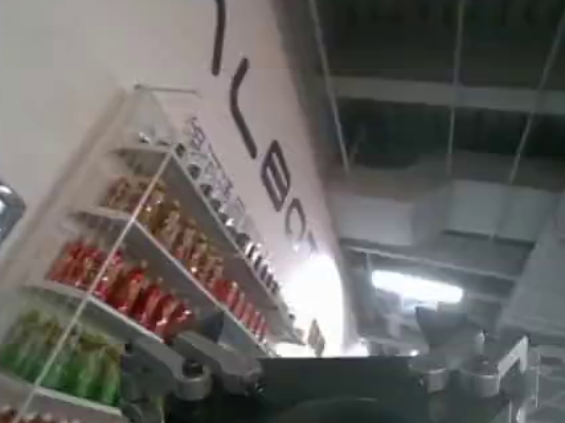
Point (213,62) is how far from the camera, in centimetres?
310.3 cm
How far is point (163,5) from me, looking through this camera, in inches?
98.7 in
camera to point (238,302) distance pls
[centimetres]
326.4 cm
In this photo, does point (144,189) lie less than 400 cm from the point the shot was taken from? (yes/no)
yes
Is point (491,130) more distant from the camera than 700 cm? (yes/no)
no
